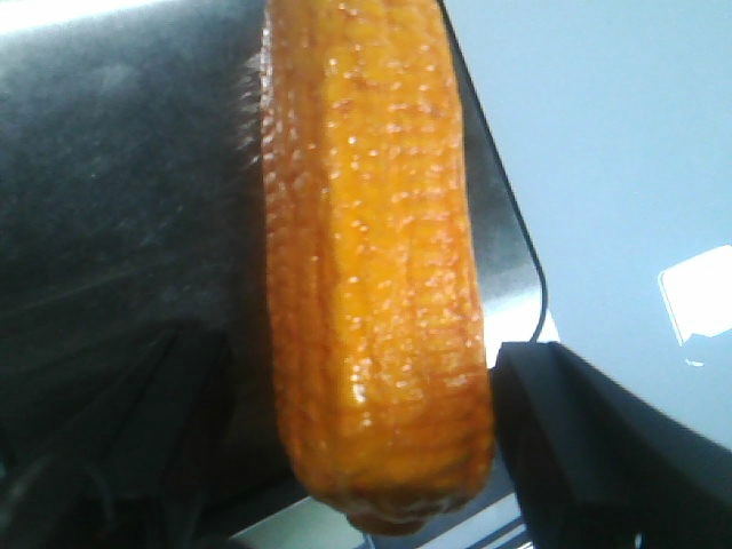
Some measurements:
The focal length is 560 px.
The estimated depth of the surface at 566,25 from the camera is 21.5 cm.
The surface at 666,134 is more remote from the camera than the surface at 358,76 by 11.9 cm.
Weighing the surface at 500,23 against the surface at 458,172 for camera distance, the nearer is the surface at 458,172.
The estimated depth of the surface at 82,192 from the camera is 12.4 cm.
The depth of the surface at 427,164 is 10.7 cm.
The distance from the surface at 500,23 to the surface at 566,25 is 2.8 cm.
